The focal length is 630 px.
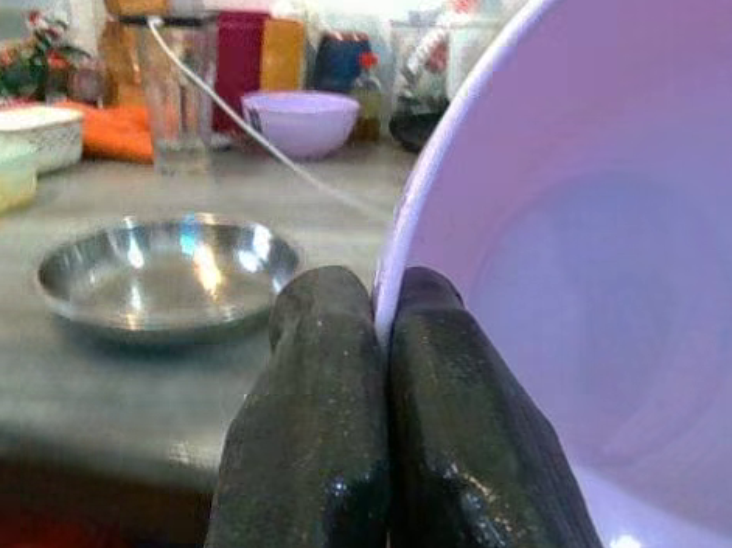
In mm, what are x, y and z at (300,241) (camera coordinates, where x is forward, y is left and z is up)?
(471, 50, 25)

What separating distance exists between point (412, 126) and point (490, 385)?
0.738 metres

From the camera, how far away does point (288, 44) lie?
791 mm

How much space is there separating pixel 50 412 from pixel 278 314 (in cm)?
23.8

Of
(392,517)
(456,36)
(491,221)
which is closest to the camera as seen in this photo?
(392,517)

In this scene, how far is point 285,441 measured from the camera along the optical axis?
0.195ft

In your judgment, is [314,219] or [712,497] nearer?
[712,497]

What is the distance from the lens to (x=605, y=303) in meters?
0.131

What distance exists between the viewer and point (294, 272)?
35.7cm

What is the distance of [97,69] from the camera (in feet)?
2.664

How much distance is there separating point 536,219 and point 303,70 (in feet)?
2.478

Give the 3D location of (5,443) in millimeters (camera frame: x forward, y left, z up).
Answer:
(262, 157, -74)

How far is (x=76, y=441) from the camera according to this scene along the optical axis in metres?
0.258

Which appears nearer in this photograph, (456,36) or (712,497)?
(712,497)

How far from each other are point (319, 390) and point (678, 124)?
96 millimetres

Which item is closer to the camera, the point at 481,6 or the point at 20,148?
the point at 20,148

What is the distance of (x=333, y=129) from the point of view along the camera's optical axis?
0.707 m

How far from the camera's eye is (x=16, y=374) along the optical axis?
0.294m

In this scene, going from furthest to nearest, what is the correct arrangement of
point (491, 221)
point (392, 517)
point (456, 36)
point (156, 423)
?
point (456, 36) → point (156, 423) → point (491, 221) → point (392, 517)

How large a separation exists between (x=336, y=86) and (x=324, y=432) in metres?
0.792

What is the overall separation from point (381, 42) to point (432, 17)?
2.83 inches

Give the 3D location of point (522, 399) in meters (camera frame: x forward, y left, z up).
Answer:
(0.068, -0.016, -0.013)

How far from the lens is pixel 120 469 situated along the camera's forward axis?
25.7 cm
